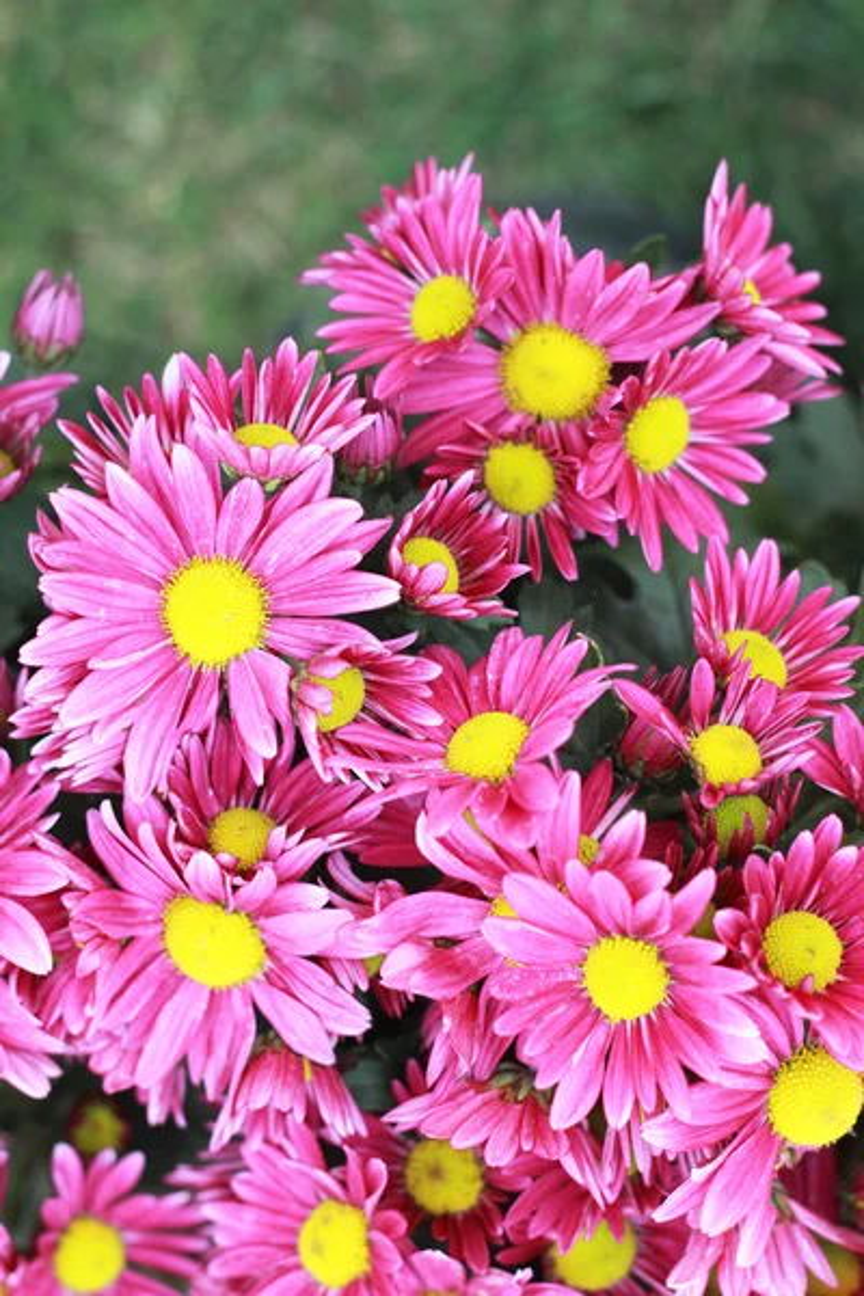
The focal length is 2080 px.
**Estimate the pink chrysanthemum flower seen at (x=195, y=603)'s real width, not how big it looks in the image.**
5.5 cm.

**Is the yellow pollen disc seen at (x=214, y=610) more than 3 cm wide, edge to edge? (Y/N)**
N.

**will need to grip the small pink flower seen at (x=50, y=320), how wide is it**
1.2 cm.

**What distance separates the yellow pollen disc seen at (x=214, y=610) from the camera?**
29.7 cm.

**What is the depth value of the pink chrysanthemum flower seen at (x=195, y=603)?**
29.7 cm.

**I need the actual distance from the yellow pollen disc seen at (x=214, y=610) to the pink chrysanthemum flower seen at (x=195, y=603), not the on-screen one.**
0.3 cm.

